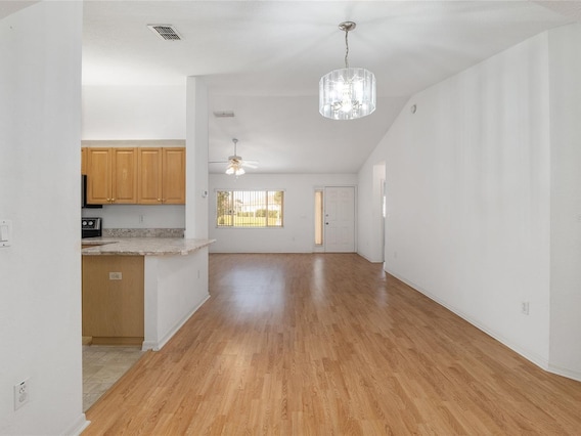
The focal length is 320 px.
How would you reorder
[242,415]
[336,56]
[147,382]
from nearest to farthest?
[242,415], [147,382], [336,56]

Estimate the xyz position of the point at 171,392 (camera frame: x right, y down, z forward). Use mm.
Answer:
(-789, 1154, 2121)

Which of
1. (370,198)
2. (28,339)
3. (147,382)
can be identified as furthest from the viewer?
(370,198)

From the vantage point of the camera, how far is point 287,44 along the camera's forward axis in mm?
3156

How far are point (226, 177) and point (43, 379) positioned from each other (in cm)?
818

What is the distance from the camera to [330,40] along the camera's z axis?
10.1 ft

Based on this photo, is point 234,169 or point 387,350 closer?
point 387,350

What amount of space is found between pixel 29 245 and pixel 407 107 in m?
5.32

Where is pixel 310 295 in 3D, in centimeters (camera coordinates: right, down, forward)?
(29, 113, 470)

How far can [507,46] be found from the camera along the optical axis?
9.84 ft

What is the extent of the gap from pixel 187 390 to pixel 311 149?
6.27m

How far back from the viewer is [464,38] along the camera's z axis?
2976 mm

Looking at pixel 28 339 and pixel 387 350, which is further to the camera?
pixel 387 350

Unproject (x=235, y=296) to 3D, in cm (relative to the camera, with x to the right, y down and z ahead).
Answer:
(-79, 113, 463)

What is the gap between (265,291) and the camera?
4.94 m

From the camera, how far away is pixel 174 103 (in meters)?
4.35

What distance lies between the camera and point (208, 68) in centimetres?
372

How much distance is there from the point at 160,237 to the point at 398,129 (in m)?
4.39

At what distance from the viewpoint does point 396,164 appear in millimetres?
5912

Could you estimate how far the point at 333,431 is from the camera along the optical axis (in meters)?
1.76

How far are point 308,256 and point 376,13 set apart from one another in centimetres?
677

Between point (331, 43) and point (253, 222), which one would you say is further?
point (253, 222)

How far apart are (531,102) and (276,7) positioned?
2.24m
